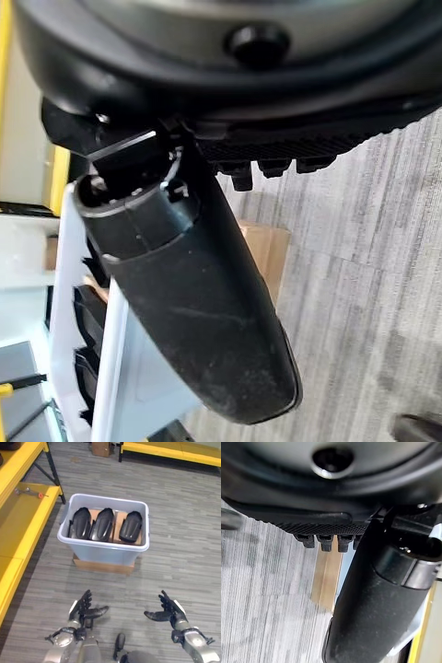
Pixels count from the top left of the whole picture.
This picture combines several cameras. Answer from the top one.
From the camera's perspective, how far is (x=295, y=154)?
72mm

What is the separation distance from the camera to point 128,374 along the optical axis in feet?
1.576

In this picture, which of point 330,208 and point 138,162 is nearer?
point 138,162

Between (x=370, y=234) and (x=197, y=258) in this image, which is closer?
(x=197, y=258)

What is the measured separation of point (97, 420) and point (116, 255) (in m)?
0.527

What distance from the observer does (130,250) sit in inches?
2.59

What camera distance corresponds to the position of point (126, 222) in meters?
0.063

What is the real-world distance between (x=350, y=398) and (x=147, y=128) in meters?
0.745

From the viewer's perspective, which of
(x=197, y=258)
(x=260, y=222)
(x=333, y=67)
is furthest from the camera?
(x=260, y=222)

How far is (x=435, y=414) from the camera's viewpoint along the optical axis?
48.4cm

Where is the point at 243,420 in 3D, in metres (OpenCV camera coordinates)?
(0.007, 0.064, 0.088)

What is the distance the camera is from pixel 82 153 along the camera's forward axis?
2.63 inches

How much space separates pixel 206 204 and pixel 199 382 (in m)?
0.053

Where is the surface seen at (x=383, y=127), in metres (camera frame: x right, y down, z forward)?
(0.036, -0.021, 0.061)

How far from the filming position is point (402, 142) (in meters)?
0.579

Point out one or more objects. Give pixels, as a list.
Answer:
- box (74, 305)

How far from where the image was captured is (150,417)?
1.784 feet

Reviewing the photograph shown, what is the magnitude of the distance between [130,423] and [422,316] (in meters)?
0.591
